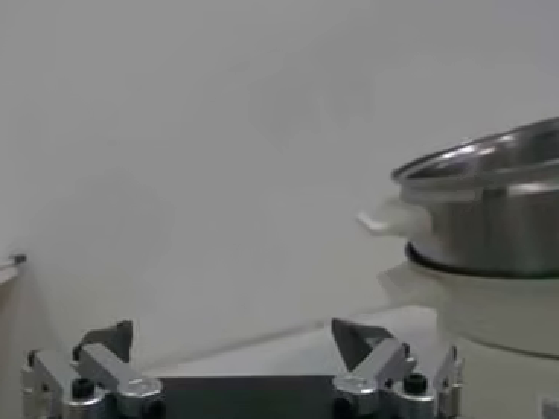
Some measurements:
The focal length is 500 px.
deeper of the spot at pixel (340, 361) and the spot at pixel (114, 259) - the spot at pixel (114, 259)
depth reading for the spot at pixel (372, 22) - 71.3 cm
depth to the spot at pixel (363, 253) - 75.0 cm
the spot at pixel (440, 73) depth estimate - 72.6 cm
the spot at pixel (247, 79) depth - 71.2 cm
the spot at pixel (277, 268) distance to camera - 74.6 cm
